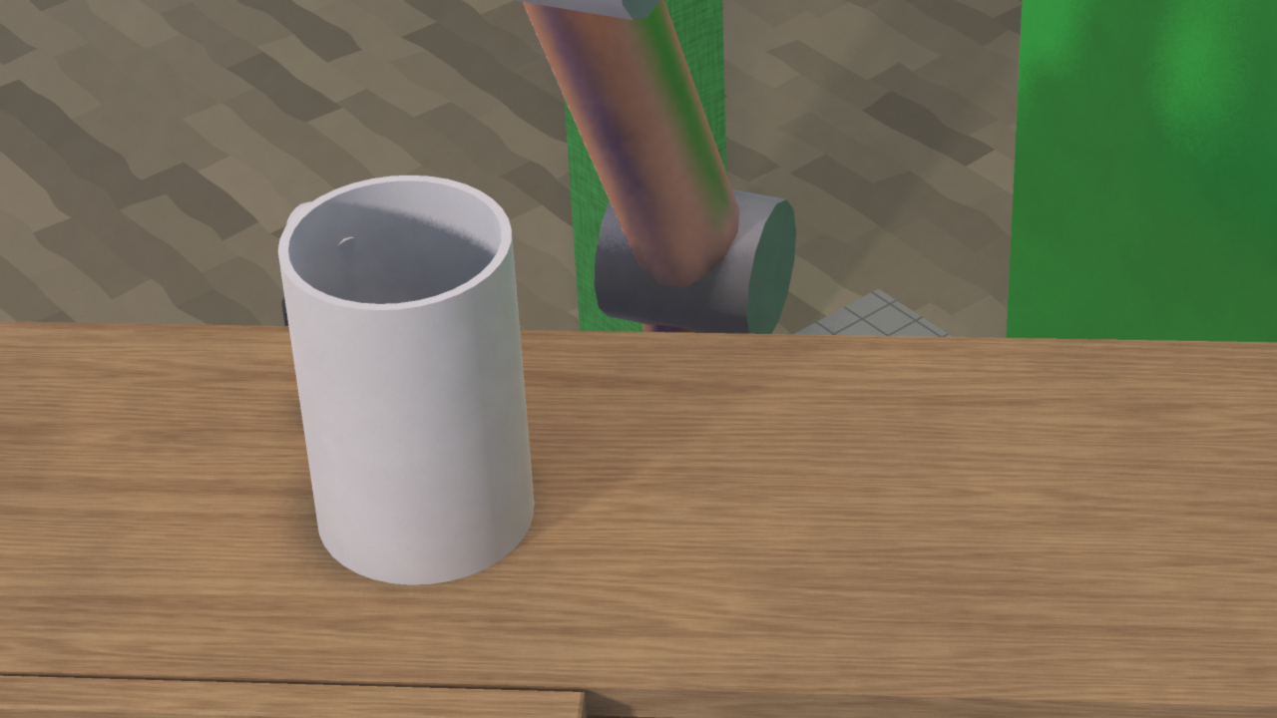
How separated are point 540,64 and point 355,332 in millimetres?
2291

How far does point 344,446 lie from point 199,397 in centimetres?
12.5

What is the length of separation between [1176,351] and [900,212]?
1.887m

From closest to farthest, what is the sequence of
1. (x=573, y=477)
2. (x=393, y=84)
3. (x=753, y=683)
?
1. (x=753, y=683)
2. (x=573, y=477)
3. (x=393, y=84)

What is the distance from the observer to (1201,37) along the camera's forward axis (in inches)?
50.23

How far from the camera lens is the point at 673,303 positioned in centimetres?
112.3

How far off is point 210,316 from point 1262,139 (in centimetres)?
163.8

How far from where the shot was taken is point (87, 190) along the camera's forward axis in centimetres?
293.7

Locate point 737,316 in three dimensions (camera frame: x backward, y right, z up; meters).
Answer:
(-1.115, 0.039, 0.017)

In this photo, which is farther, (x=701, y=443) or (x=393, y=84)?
(x=393, y=84)

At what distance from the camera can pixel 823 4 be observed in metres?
3.175

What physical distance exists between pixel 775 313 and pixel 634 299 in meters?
0.061

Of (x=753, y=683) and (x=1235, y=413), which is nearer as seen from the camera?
(x=753, y=683)

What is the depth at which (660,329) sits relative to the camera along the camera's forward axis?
1.145 m

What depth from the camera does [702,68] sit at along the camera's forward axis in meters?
2.331

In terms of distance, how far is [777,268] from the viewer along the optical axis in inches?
44.91

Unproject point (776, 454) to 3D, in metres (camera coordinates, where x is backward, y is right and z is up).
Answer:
(-0.931, 0.045, -0.031)

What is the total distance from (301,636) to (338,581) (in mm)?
26

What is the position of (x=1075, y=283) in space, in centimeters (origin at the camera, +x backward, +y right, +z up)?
(-142.2, 22.0, 3.8)

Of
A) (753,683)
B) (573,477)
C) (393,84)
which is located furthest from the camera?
(393,84)

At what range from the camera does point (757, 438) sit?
3.077 ft

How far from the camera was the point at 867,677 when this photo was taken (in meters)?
0.846
